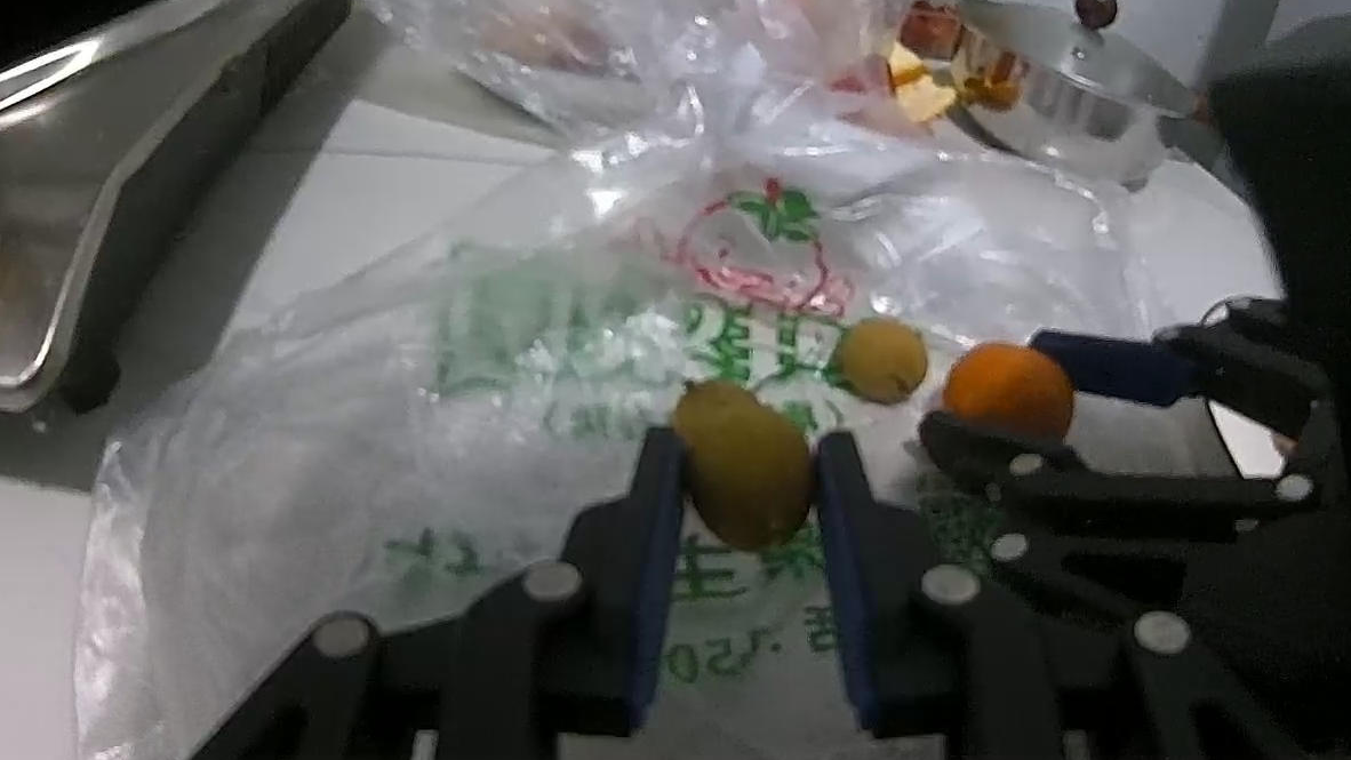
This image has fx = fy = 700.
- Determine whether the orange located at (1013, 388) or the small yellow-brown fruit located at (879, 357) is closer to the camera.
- the orange
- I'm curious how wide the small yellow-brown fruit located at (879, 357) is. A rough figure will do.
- ~27 millimetres
